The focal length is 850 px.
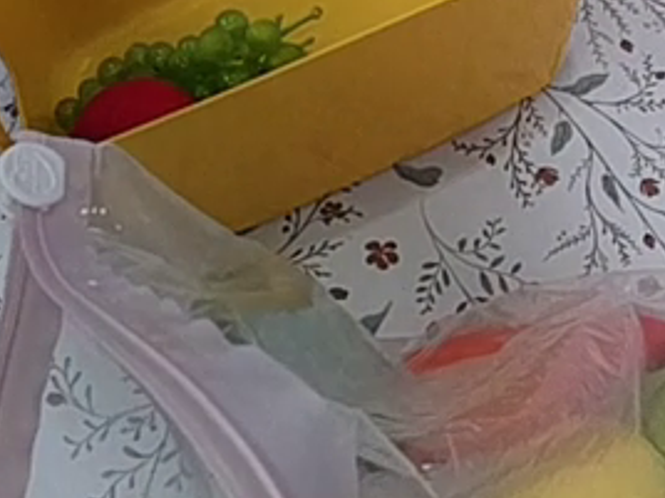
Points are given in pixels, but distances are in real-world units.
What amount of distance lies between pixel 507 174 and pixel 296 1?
17.7 cm

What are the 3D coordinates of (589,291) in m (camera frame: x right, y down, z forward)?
(0.117, 0.020, 0.373)

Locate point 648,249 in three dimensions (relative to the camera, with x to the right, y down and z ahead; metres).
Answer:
(0.153, 0.001, 0.390)

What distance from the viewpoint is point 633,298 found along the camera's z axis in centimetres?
35.6

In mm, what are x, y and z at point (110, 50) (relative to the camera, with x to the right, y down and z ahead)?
(-136, -121, 496)

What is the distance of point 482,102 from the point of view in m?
0.41

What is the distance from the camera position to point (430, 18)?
0.33m

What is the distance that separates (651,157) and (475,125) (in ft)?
0.31

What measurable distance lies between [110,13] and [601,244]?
318mm

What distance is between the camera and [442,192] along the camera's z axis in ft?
1.39

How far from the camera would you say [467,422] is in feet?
1.03

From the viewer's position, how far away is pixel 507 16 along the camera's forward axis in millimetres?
355

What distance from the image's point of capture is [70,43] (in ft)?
1.59

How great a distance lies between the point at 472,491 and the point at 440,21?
18.7cm

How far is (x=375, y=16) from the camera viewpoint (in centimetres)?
48.6

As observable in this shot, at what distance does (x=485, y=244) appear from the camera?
1.328ft

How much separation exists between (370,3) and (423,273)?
7.19 inches

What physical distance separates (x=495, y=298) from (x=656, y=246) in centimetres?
8.5
